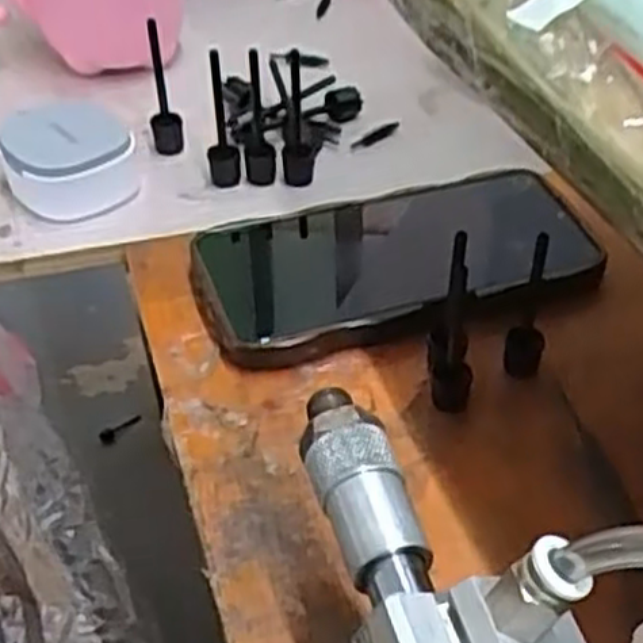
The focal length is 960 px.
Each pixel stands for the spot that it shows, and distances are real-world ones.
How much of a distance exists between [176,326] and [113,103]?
0.566 feet

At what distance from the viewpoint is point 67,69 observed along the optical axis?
1.786 ft

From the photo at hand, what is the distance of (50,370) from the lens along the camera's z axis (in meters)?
1.390

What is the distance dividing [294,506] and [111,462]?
3.197 feet

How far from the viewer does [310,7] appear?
60.5 cm

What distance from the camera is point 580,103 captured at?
0.244 m

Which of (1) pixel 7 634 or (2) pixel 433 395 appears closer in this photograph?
(2) pixel 433 395

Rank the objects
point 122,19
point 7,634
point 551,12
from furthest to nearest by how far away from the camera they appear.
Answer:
point 7,634 → point 122,19 → point 551,12

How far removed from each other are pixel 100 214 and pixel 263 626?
224mm

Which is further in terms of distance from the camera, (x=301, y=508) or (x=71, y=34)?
(x=71, y=34)

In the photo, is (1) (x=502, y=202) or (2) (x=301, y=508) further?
(1) (x=502, y=202)

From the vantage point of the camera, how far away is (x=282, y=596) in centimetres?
30.3

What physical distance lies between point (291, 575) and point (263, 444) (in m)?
0.057

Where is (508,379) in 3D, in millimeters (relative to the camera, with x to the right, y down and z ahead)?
(73, 23, 370)

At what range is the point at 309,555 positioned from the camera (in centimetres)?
31.5

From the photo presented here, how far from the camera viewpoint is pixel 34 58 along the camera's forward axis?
0.560 metres

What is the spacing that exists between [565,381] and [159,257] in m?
0.181

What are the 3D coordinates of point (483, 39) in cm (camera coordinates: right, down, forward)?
(4.5, -7.7, 27.4)

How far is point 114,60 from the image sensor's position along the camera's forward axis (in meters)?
0.545

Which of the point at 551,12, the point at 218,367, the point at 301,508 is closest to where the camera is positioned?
the point at 551,12

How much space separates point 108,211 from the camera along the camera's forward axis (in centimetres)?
45.3

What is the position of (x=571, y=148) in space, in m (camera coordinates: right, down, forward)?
(0.062, -0.043, 0.242)
